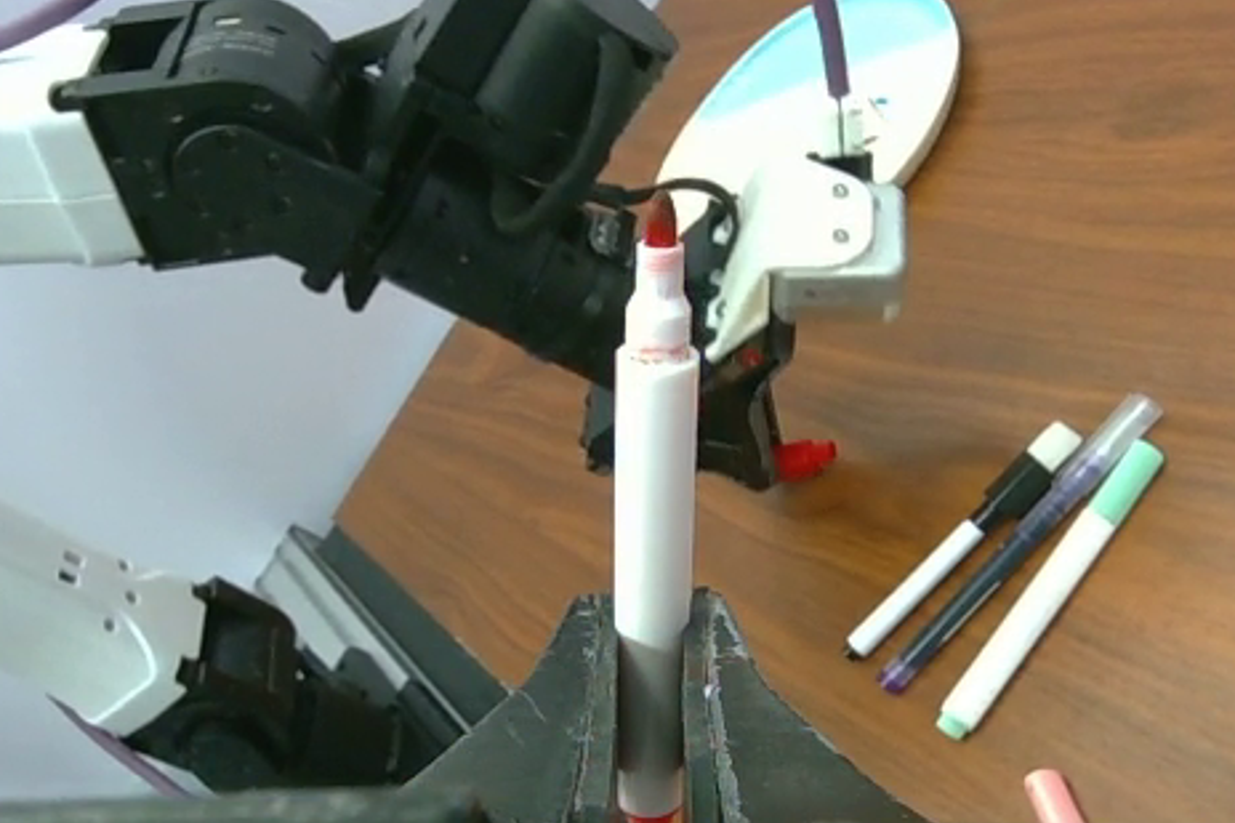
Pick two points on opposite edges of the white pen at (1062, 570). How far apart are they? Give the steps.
True size ≈ 12.3 cm
Edges: (946, 734), (1152, 446)
Apparent size = √((1152 − 946)² + (734 − 446)²) = 354 px
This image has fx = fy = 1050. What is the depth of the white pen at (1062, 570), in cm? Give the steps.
Depth = focal length × true size ÷ apparent size = 1050 × 12.3 ÷ 354 = 36.5 cm
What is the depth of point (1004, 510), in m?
0.387
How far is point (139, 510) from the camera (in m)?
0.754
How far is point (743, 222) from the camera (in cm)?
35.7
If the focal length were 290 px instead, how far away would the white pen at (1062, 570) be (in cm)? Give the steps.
Depth = focal length × true size ÷ apparent size = 290 × 12.3 ÷ 354 = 10.1 cm
